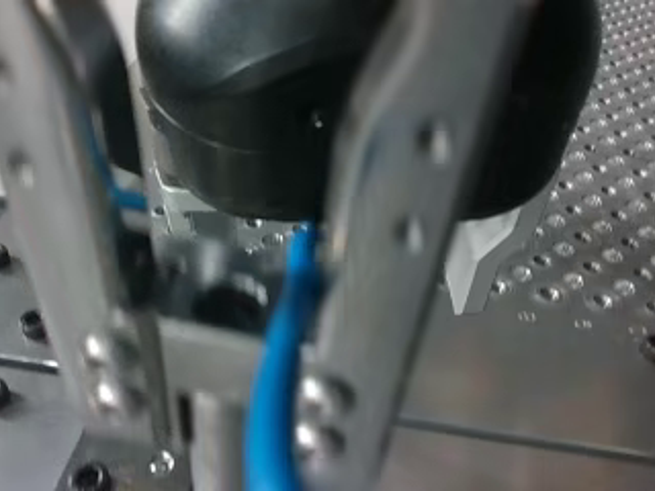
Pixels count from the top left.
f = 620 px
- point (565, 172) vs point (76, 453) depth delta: 0.145 meters
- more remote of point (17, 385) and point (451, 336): Point (451, 336)
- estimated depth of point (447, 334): 0.224 meters
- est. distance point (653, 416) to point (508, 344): 0.049 meters
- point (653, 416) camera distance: 0.204 meters
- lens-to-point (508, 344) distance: 0.223 meters
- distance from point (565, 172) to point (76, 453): 0.256 meters
